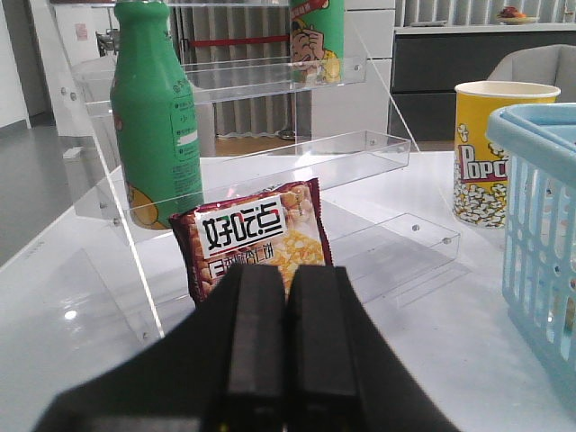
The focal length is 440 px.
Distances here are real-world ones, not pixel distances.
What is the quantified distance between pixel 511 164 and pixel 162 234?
0.300m

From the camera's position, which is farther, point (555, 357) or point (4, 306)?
point (4, 306)

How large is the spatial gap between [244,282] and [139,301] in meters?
0.389

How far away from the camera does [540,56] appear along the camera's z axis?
1.587 m

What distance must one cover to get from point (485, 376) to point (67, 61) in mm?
442

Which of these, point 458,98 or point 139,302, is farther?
point 458,98

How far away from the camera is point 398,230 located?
0.590 meters

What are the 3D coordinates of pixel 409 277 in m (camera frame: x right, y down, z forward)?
(0.133, 0.090, 0.487)

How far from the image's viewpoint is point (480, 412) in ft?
1.047

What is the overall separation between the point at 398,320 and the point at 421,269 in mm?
102

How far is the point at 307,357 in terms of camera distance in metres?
0.077

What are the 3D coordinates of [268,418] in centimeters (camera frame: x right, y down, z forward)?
(-0.3, 3.5, 7.1)

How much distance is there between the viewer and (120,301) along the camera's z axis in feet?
1.505

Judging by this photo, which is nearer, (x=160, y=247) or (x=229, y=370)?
(x=229, y=370)

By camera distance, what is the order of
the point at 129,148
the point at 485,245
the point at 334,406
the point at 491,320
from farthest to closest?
the point at 485,245
the point at 491,320
the point at 129,148
the point at 334,406

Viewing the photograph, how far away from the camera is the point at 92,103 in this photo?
1.366ft

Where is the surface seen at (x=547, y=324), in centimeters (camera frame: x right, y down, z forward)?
(20.1, 10.0, 34.6)

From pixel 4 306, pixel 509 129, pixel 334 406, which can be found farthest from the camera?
pixel 4 306

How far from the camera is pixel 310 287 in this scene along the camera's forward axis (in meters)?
0.101

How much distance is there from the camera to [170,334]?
81 millimetres

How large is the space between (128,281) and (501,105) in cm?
47.3

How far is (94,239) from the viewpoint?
0.594 metres

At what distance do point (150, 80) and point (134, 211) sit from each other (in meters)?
0.111
